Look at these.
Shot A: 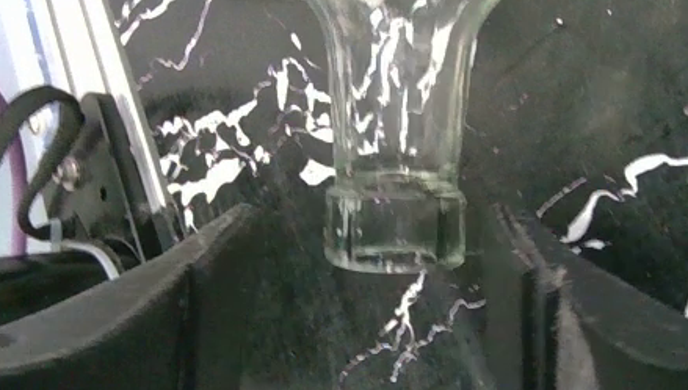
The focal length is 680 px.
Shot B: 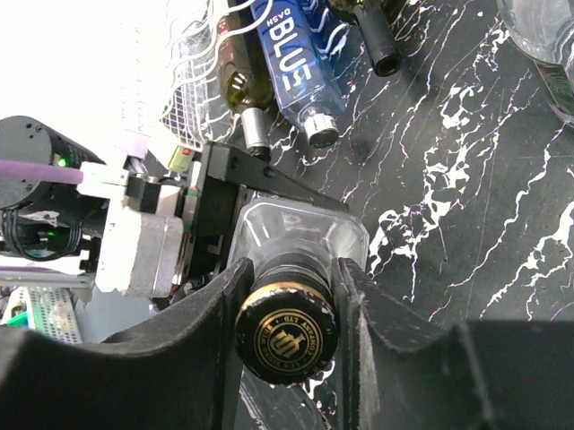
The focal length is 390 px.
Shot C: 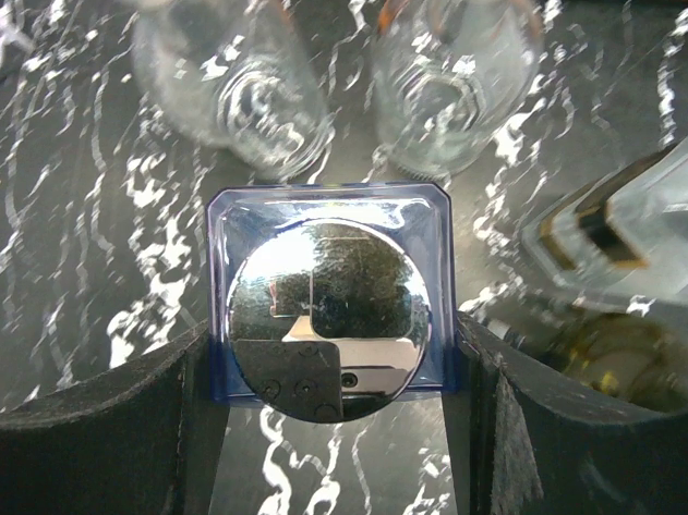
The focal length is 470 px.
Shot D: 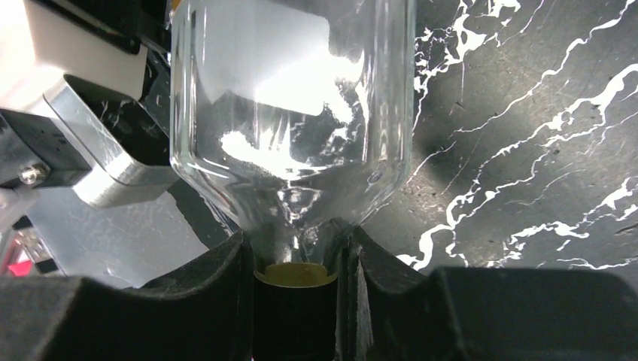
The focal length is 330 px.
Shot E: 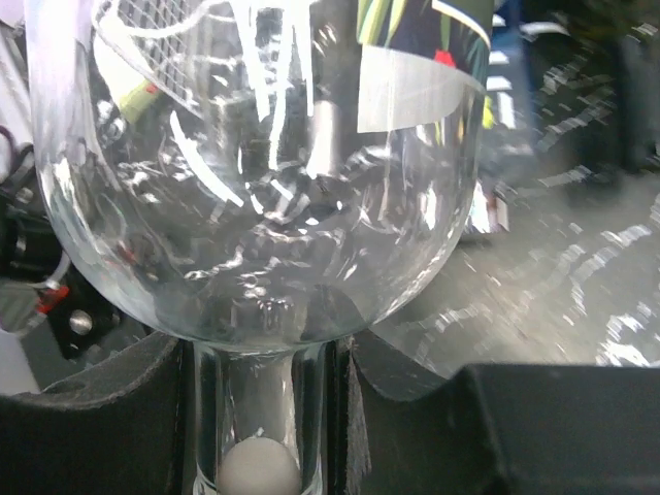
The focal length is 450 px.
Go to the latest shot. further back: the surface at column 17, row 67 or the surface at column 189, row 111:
The surface at column 17, row 67
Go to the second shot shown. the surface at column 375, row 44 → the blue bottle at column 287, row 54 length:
10 centimeters
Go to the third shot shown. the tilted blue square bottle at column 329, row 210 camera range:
12 centimeters
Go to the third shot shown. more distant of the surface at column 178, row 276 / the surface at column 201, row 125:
The surface at column 178, row 276
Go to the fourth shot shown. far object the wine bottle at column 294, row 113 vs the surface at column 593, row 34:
The surface at column 593, row 34
